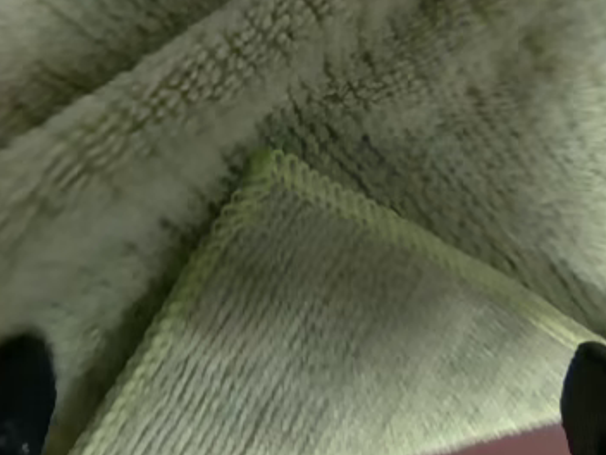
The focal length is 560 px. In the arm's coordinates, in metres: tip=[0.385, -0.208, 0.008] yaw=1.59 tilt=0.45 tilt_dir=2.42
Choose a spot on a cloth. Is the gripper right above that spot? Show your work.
Cloth: at (529, 40)
Where the gripper would land: (286, 353)
Error right in the picture ≈ 0.051 m
Error up in the picture ≈ 0.058 m
Picture right, in the arm's axes = (cos(yaw), sin(yaw)) = (cos(1.59), sin(1.59)) = (-0.019, 1.000)
Picture up, in the arm's axes = (-sin(yaw), cos(yaw)) = (-1.000, -0.019)
Move = error right × picture right + error up × picture up = 0.051 × (-0.019, 1.000) + 0.058 × (-1.000, -0.019) = (-0.059, 0.050) m
Goal = tip + move = (0.385, -0.208) + (-0.059, 0.050) = (0.326, -0.158) m
Distance to move = √((-0.059)² + 0.050²) = 0.077 m
Lined up (within 0.02 m)? 0.077 ≥ 0.02, so no
